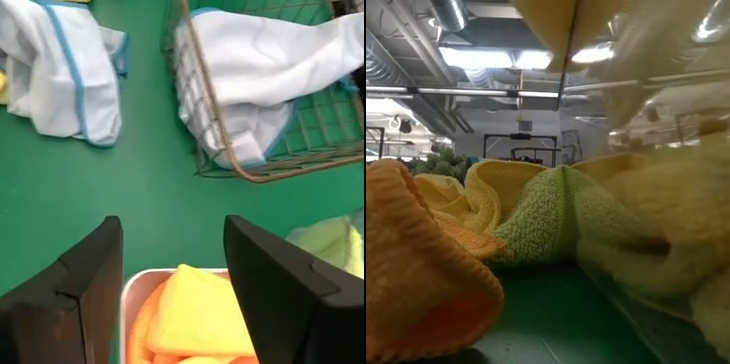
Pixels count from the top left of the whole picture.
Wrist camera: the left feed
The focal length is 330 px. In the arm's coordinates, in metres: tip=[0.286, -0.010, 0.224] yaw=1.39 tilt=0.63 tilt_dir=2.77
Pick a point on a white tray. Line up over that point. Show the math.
White tray: pixel (134, 280)
Spot straight below the gripper: (119, 258)
Error right in the picture ≈ 0.005 m
Error up in the picture ≈ -0.018 m
Picture right, in the arm's axes = (cos(yaw), sin(yaw)) = (cos(1.39), sin(1.39)) = (0.180, 0.984)
Picture up, in the arm's axes = (-sin(yaw), cos(yaw)) = (-0.984, 0.180)
Move = error right × picture right + error up × picture up = 0.005 × (0.180, 0.984) + (-0.018) × (-0.984, 0.180) = (0.019, 0.002) m
New position = tip + move = (0.286, -0.010) + (0.019, 0.002) = (0.305, -0.008) m
Distance to move = √(0.019² + 0.002²) = 0.019 m
Lined up before moving (within 0.02 m)? 0.019 < 0.02, so yes
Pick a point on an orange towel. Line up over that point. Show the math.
Orange towel: pixel (187, 316)
Spot straight below the gripper: (119, 258)
Error right in the picture ≈ 0.044 m
Error up in the picture ≈ -0.044 m
Picture right, in the arm's axes = (cos(yaw), sin(yaw)) = (cos(1.39), sin(1.39)) = (0.180, 0.984)
Picture up, in the arm's axes = (-sin(yaw), cos(yaw)) = (-0.984, 0.180)
Move = error right × picture right + error up × picture up = 0.044 × (0.180, 0.984) + (-0.044) × (-0.984, 0.180) = (0.051, 0.035) m
New position = tip + move = (0.286, -0.010) + (0.051, 0.035) = (0.337, 0.025) m
Distance to move = √(0.051² + 0.035²) = 0.062 m
Lined up before moving (within 0.02 m)? 0.062 ≥ 0.02, so no
